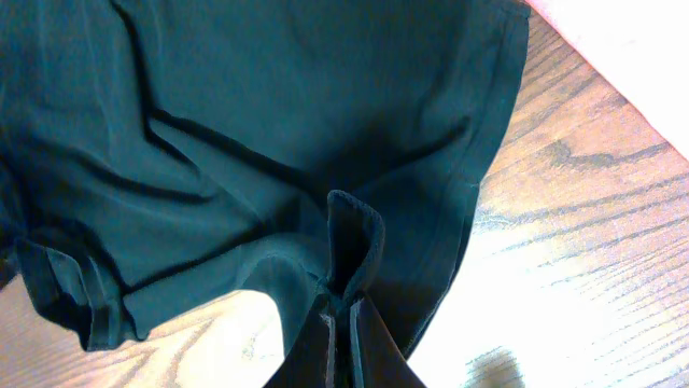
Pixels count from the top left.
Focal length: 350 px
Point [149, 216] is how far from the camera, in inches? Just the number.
12.9
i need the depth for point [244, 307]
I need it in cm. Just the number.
31.7
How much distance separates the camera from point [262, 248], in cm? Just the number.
29.6
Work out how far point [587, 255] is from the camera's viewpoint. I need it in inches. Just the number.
9.7
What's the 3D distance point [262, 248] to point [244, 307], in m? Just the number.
0.064
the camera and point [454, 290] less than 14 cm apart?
No
